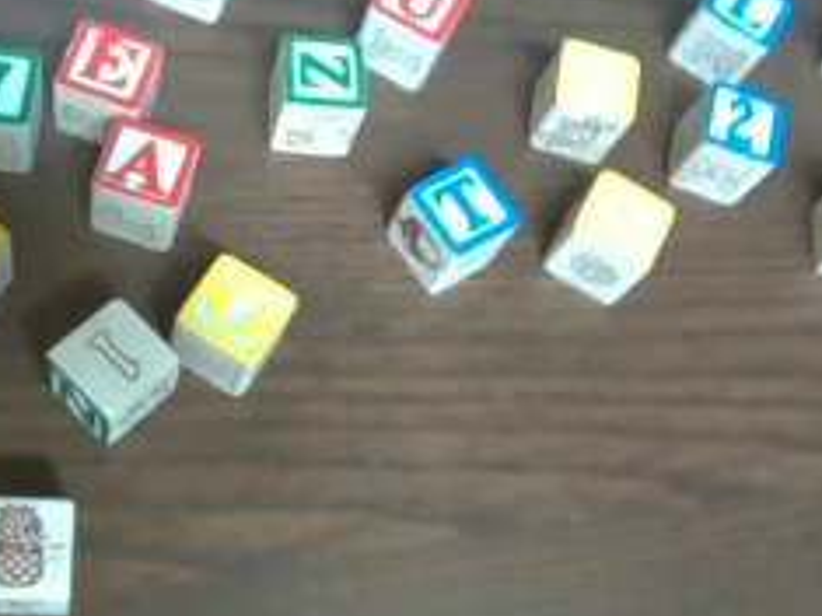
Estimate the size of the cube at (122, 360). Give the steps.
Actual span ≈ 3.3 cm
Endpoints: (71, 407), (152, 334)
Apparent span = √((152 − 71)² + (407 − 334)²) = 109 px
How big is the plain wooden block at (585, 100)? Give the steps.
Actual span ≈ 4.3 cm
Endpoints: (566, 158), (604, 45)
Apparent span = √((604 − 566)² + (158 − 45)²) = 119 px
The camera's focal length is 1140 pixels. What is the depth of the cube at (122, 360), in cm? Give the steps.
Distance = focal length × actual span ÷ apparent span = 1140 × 3.3 ÷ 109 = 34.5 cm
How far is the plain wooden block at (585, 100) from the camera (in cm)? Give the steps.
Distance = focal length × actual span ÷ apparent span = 1140 × 4.3 ÷ 119 = 41.2 cm
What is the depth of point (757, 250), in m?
0.438
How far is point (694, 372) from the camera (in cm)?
41.5
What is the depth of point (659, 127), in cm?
45.1
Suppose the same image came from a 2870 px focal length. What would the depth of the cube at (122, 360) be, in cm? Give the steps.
Distance = focal length × actual span ÷ apparent span = 2870 × 3.3 ÷ 109 = 86.9 cm
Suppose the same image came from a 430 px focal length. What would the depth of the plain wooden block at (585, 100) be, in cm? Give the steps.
Distance = focal length × actual span ÷ apparent span = 430 × 4.3 ÷ 119 = 15.5 cm
